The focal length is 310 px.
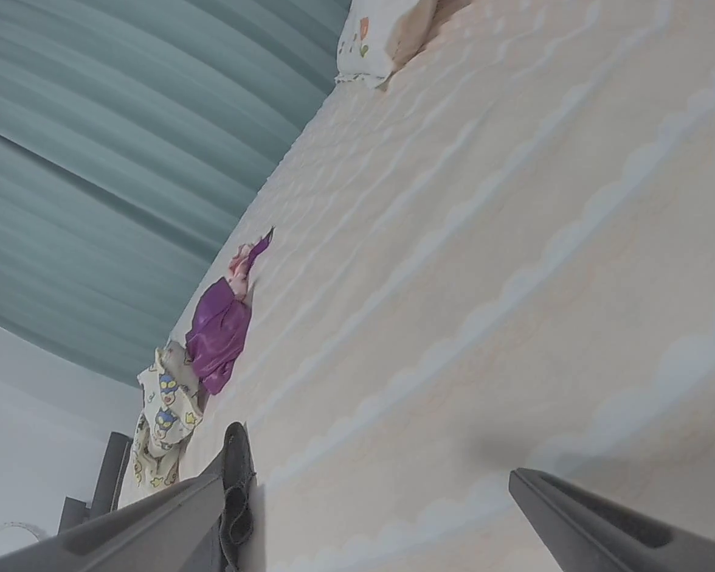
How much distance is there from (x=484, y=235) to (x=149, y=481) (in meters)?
0.58

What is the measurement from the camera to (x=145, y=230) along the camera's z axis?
1.59 metres

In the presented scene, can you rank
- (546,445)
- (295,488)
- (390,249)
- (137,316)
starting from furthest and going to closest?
(137,316)
(390,249)
(295,488)
(546,445)

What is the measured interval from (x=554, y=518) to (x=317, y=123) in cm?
102.0

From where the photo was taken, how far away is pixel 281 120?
4.627ft

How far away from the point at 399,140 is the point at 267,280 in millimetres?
280

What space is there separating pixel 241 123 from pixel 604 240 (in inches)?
63.64

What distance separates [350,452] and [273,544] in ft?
0.35

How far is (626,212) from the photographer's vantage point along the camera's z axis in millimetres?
113

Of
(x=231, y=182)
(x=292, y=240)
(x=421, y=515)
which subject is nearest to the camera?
(x=421, y=515)

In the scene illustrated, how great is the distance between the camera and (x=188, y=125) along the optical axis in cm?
133.3

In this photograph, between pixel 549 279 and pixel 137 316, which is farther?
pixel 137 316

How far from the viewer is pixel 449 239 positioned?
20.1 cm

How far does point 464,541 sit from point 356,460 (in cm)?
8.3

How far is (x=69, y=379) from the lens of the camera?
197.6 cm

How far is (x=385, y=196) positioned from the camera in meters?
0.30

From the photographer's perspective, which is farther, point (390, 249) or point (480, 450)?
point (390, 249)

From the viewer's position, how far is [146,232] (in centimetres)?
159.7

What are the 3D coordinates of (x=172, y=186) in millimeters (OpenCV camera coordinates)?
(-965, -540, 1494)

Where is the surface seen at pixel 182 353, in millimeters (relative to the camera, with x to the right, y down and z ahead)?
(-298, 109, 483)

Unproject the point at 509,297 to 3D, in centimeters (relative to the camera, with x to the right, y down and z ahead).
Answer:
(7.4, 0.5, 14.6)

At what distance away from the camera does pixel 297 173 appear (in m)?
0.72
